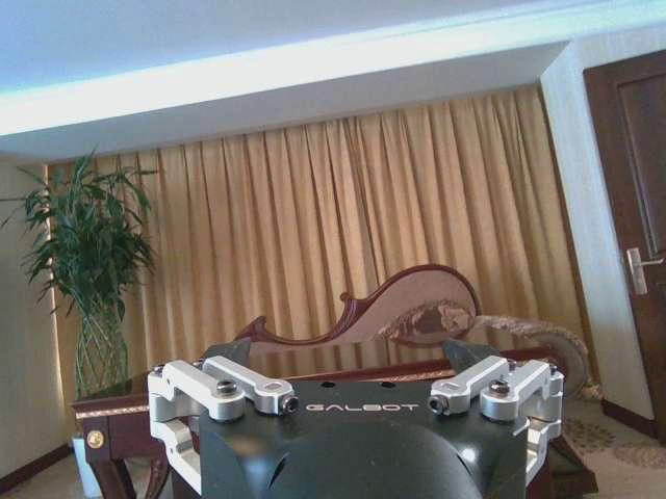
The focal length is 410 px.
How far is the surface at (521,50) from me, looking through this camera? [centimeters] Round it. 242 cm
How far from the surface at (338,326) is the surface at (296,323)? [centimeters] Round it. 64 cm
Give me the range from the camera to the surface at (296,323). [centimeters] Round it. 314 cm
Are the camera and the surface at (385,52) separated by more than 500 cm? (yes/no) No
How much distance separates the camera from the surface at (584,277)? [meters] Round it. 2.59 m
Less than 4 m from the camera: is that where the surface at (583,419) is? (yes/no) Yes
